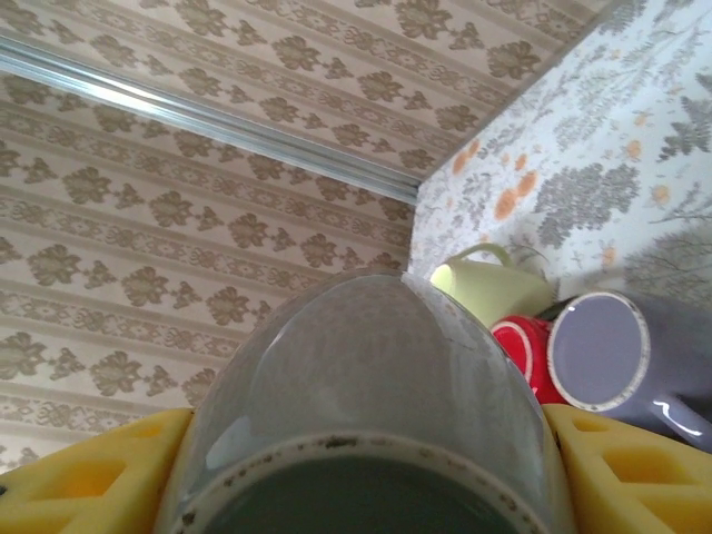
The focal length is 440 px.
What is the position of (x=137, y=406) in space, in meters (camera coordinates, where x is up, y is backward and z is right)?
(-0.215, -0.661, -0.340)

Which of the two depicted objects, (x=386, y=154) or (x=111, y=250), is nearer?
(x=111, y=250)

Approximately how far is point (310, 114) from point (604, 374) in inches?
25.56

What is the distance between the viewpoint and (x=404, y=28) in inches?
22.18

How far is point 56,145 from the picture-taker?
0.711 meters

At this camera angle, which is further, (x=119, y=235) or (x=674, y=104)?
(x=119, y=235)

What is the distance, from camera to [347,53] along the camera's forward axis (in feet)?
2.034

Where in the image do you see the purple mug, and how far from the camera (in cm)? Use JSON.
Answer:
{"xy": [606, 356], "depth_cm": 25.0}

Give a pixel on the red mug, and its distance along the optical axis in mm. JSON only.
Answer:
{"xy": [523, 345], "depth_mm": 320}

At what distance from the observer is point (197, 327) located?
0.718 meters

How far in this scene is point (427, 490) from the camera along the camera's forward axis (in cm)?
6.1

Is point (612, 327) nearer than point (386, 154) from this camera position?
Yes

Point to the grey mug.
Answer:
[367, 378]

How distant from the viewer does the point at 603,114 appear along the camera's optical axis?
0.422 metres

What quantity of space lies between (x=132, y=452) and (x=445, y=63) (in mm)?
638

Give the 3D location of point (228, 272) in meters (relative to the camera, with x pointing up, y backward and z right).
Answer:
(-0.009, -0.757, -0.228)

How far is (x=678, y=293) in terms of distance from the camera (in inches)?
12.10

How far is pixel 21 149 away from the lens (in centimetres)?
69.2

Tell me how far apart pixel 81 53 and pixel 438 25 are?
57.8cm

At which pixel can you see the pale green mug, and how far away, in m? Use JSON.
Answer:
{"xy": [490, 284], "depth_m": 0.401}

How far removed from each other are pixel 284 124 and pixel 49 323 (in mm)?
501
